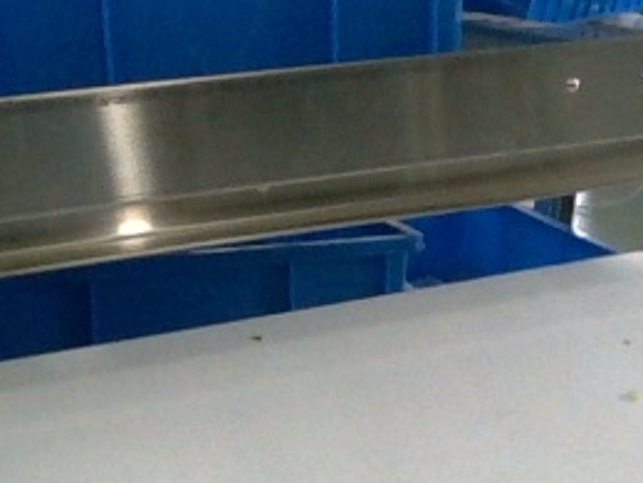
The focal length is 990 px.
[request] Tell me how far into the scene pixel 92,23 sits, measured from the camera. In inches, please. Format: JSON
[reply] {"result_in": 21.6}
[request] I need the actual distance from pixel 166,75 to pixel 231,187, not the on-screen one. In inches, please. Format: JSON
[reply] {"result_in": 2.9}
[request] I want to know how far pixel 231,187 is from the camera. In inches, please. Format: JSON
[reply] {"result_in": 22.6}
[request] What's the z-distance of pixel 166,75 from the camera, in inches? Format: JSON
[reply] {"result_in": 22.5}
